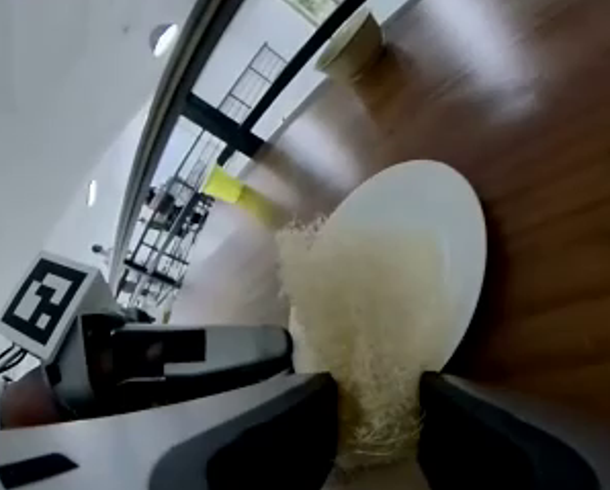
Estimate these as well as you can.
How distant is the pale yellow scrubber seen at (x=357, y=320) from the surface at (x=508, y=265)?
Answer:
7.1 cm
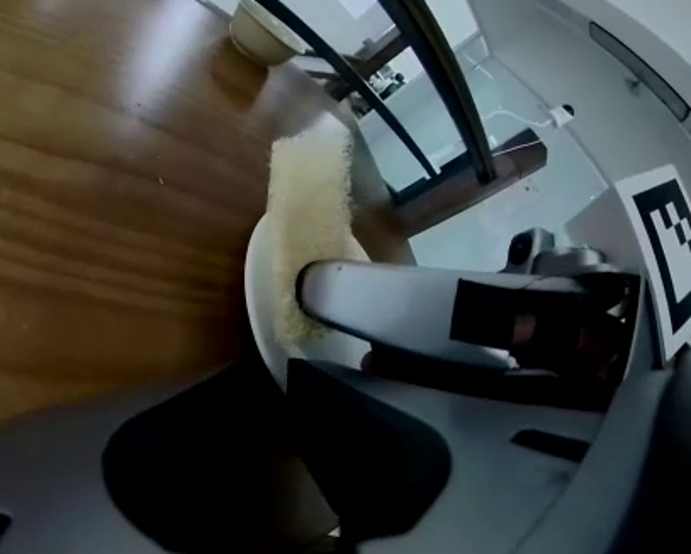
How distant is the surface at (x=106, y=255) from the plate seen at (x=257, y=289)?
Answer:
7.2 cm
